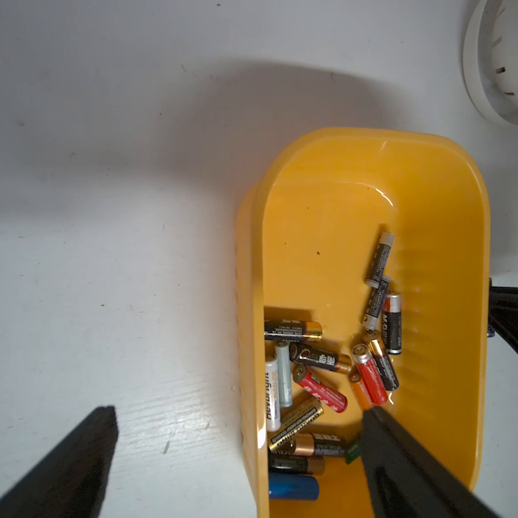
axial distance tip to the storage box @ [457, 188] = 0.124 meters.
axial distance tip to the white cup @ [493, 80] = 0.212 meters.
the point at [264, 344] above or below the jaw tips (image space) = Above.
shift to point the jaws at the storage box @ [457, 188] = Right: 0.142 meters; up: 0.038 meters.
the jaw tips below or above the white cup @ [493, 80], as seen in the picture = Below.
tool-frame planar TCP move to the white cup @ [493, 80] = Right: 0.210 meters; up: 0.099 meters.
